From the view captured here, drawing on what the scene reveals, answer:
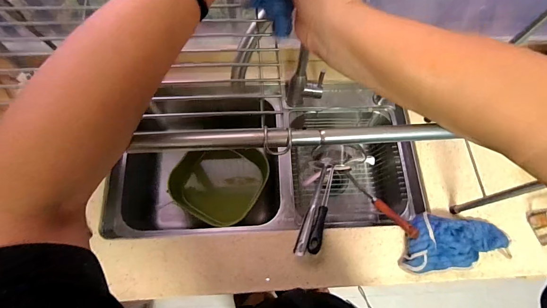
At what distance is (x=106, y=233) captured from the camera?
0.688m

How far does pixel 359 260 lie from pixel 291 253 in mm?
153

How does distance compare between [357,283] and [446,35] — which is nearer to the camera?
[446,35]

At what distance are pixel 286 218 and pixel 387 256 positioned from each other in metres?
0.248

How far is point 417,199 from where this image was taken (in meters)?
0.755

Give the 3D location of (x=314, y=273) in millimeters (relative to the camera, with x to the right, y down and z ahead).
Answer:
(89, 261, 639)

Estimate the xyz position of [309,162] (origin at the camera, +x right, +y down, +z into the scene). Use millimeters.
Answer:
(110, 25, 893)

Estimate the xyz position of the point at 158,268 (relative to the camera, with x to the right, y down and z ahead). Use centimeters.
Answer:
(-24.6, 24.3, 62.5)

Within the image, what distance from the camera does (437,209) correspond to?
2.343 feet

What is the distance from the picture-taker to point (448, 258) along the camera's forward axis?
64.4 cm

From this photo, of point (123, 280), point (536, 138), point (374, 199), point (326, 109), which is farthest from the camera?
point (326, 109)

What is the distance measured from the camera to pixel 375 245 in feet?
2.199

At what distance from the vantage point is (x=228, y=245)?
646 millimetres

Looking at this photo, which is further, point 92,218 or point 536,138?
point 92,218

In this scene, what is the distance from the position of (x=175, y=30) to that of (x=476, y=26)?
3.740ft

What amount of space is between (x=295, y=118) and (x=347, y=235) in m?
0.358

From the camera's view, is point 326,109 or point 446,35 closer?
point 446,35

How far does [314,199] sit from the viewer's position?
2.416ft

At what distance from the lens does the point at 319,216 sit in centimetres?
69.0

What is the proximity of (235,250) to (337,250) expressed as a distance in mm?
229

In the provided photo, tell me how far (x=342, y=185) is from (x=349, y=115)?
9.87 inches

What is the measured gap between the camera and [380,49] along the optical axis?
8.43 inches

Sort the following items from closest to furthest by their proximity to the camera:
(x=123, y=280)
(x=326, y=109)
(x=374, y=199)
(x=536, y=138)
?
(x=536, y=138)
(x=123, y=280)
(x=374, y=199)
(x=326, y=109)
